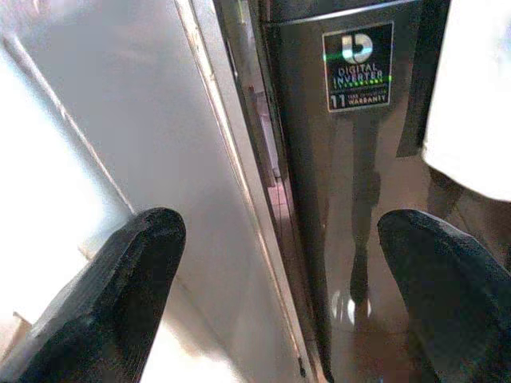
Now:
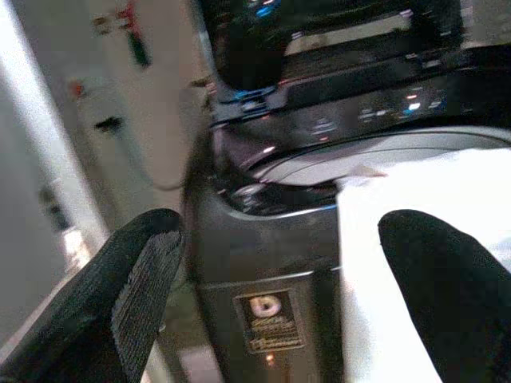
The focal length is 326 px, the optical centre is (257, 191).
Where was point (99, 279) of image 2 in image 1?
on the gripper
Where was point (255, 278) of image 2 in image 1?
[348, 6]
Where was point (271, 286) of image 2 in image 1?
[367, 18]
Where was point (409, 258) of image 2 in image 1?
on the gripper
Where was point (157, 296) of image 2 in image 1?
on the gripper
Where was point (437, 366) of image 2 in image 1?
on the gripper
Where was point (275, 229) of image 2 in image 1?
out of view
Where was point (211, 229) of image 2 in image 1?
out of view
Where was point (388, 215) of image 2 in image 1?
on the gripper
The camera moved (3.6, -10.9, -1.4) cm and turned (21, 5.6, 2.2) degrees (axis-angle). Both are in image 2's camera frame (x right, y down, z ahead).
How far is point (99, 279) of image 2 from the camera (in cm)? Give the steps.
Match in image 1: it moves with the camera, so can't triangulate
Depth by eye: about 6.4 cm
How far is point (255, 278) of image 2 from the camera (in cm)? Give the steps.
Match in image 1: (348, 6)
Lens distortion: small
Corrected for the turn = (348, 6) rotated by (-21, -5.6, -2.2) degrees = (301, 142)
Disparity in y = 142 - 278 = -136 px
Pixels from centre = 142 - 191 = -49 px
Depth = (focal length * move down - pixels from centre * move ahead) / disparity = (326 * (-10.9) - (-49) * (-1.4)) / (-136) = (-3553.4 - 68.6) / (-136) = -3622 / (-136) = 26.6 cm
